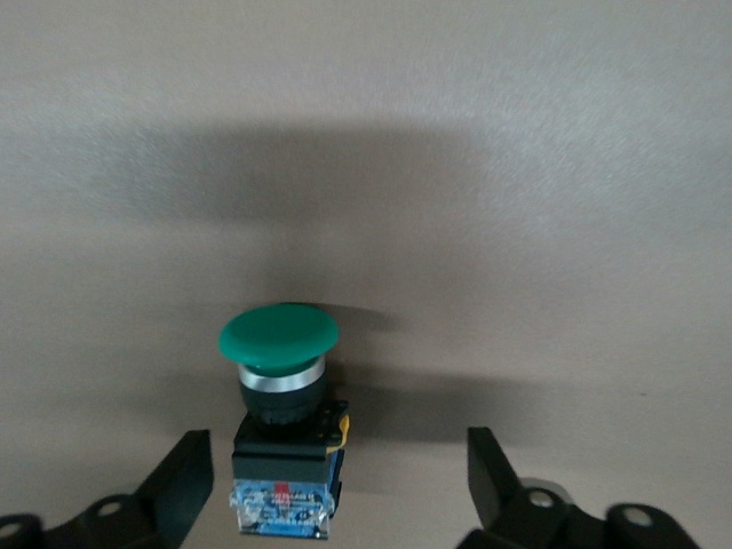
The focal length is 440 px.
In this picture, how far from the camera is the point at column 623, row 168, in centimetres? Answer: 13.6 centimetres
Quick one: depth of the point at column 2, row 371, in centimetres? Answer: 18.0 centimetres
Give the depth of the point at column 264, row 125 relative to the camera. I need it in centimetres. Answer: 14.3 centimetres
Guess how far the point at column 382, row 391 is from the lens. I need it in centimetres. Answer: 16.4 centimetres
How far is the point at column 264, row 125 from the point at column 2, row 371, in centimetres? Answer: 15.0 centimetres
